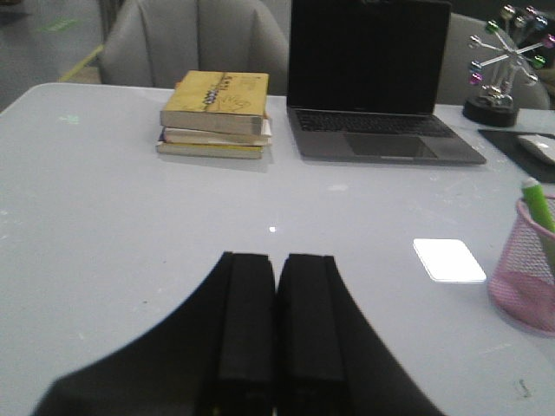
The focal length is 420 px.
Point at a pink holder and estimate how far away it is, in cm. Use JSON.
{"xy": [521, 285], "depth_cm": 38.5}
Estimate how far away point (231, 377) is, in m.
0.072
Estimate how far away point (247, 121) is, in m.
0.606
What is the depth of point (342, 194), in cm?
57.2
